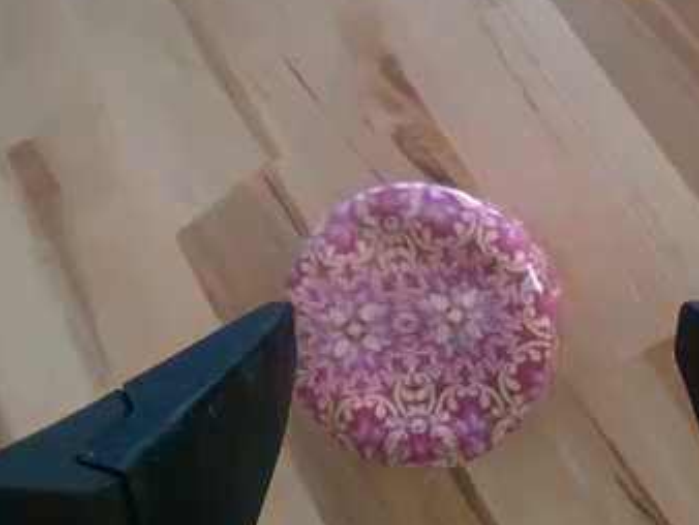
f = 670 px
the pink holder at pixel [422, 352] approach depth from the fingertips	3 cm
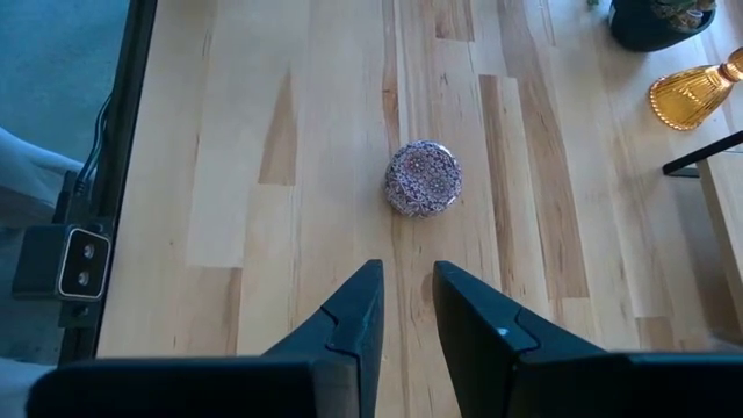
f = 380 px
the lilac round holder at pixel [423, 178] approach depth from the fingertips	20 cm
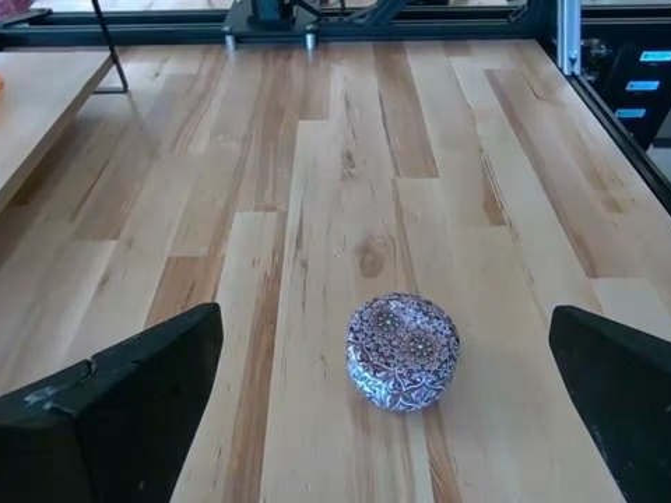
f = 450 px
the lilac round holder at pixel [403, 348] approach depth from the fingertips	11 cm
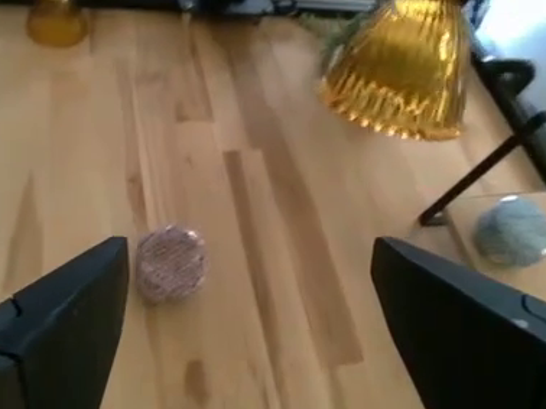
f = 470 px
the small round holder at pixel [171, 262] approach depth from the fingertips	24 cm
